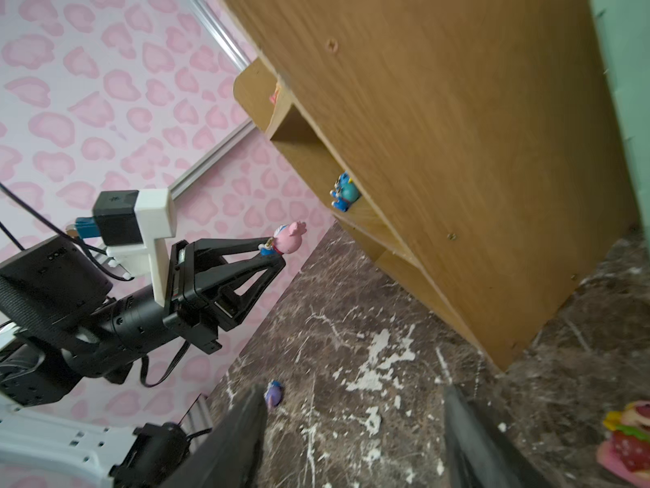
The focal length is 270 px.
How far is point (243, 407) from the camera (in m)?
0.080
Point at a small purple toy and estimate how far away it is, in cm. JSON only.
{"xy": [273, 397], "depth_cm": 49.3}
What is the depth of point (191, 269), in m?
0.254
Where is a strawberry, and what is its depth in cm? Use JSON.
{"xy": [636, 451], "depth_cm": 17.1}
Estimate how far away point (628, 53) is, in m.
0.149
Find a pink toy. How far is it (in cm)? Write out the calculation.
Location: (284, 242)
Edge pixels: (258, 248), (303, 234)
Size in pixels = sqrt((303 - 258)^2 + (248 - 234)^2) = 47 px
Physical size: about 4.8 cm
Distance from the camera = focal length * physical size / size in pixels = 270 * 4.8 / 47 = 27.6 cm
